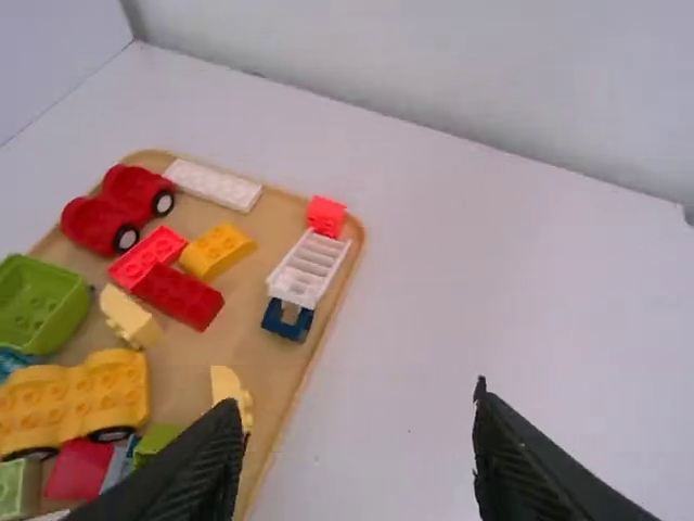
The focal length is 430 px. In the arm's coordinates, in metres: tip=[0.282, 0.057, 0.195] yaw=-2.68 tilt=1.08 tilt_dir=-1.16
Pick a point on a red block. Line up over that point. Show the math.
Red block: at (175, 292)
Where the gripper would land: (329, 518)
Offset right in the image ≈ -0.131 m
Offset up in the image ≈ 0.154 m
Image right, in the arm's axes = (cos(yaw), sin(yaw)) = (cos(-2.68), sin(-2.68)) = (-0.895, -0.445)
Image up, in the arm's axes = (-sin(yaw), cos(yaw)) = (0.445, -0.895)
Move = offset right × image right + offset up × image up = -0.131 × (-0.895, -0.445) + 0.154 × (0.445, -0.895) = (0.186, -0.080) m
Target = tip + move = (0.282, 0.057) + (0.186, -0.080) = (0.468, -0.023) m
Length of the move = √(0.186² + (-0.080)²) = 0.202 m
Lined up before moving (within 0.02 m)? 0.202 ≥ 0.02, so no
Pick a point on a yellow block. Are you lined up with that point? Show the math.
Yellow block: at (222, 246)
Where the gripper would land: (329, 518)
Offset right in the image ≈ -0.101 m
Offset up in the image ≈ 0.202 m
Image right, in the arm's axes = (cos(yaw), sin(yaw)) = (cos(-2.68), sin(-2.68)) = (-0.895, -0.445)
Image up, in the arm's axes = (-sin(yaw), cos(yaw)) = (0.445, -0.895)
Move = offset right × image right + offset up × image up = -0.101 × (-0.895, -0.445) + 0.202 × (0.445, -0.895) = (0.180, -0.136) m
Target = tip + move = (0.282, 0.057) + (0.180, -0.136) = (0.462, -0.079) m
Length of the move = √(0.180² + (-0.136)²) = 0.226 m
Lined up (within 0.02 m)? 0.226 ≥ 0.02, so no
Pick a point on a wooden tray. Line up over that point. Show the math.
Wooden tray: at (271, 364)
Where the gripper would land: (329, 518)
Offset right in the image ≈ -0.050 m
Offset up in the image ≈ 0.106 m
Image right, in the arm's axes = (cos(yaw), sin(yaw)) = (cos(-2.68), sin(-2.68)) = (-0.895, -0.445)
Image up, in the arm's axes = (-sin(yaw), cos(yaw)) = (0.445, -0.895)
Move = offset right × image right + offset up × image up = -0.050 × (-0.895, -0.445) + 0.106 × (0.445, -0.895) = (0.092, -0.073) m
Target = tip + move = (0.282, 0.057) + (0.092, -0.073) = (0.374, -0.016) m
Length of the move = √(0.092² + (-0.073)²) = 0.117 m
Lined up before moving (within 0.02 m)? 0.117 ≥ 0.02, so no
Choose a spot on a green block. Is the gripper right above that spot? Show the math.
Green block: at (20, 474)
Where the gripper would land: (329, 518)
Offset right in the image ≈ -0.195 m
Offset up in the image ≈ 0.021 m
Image right, in the arm's axes = (cos(yaw), sin(yaw)) = (cos(-2.68), sin(-2.68)) = (-0.895, -0.445)
Image up, in the arm's axes = (-sin(yaw), cos(yaw)) = (0.445, -0.895)
Move = offset right × image right + offset up × image up = -0.195 × (-0.895, -0.445) + 0.021 × (0.445, -0.895) = (0.184, 0.068) m
Target = tip + move = (0.282, 0.057) + (0.184, 0.068) = (0.466, 0.125) m
Length of the move = √(0.184² + 0.068²) = 0.196 m
Lined up (within 0.02 m)? 0.196 ≥ 0.02, so no
